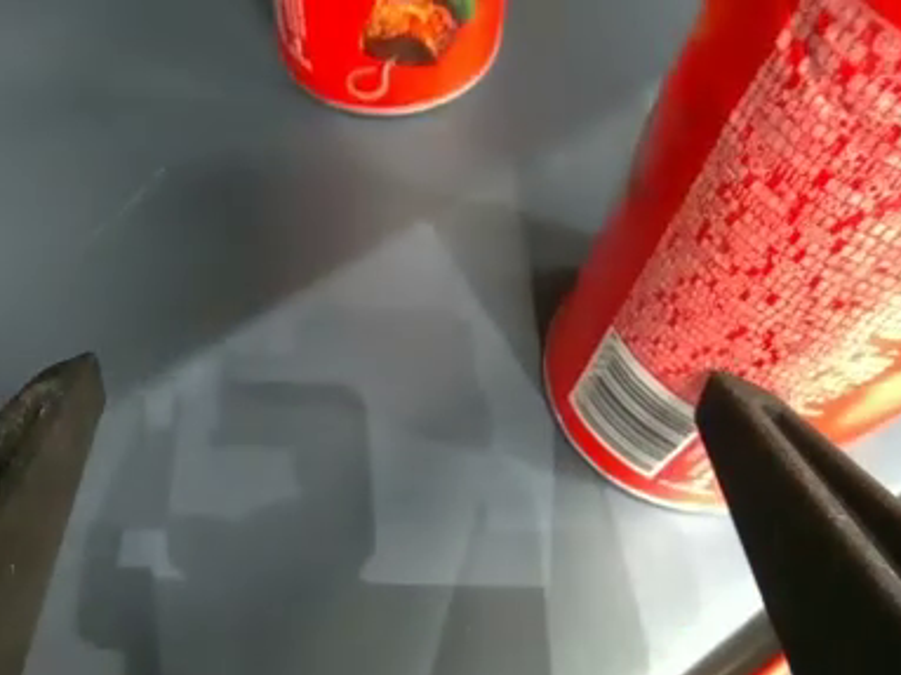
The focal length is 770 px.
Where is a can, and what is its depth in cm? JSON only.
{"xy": [389, 57], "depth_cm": 20.3}
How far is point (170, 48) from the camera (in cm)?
22.2
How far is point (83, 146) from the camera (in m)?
0.21
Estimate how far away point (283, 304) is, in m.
0.19
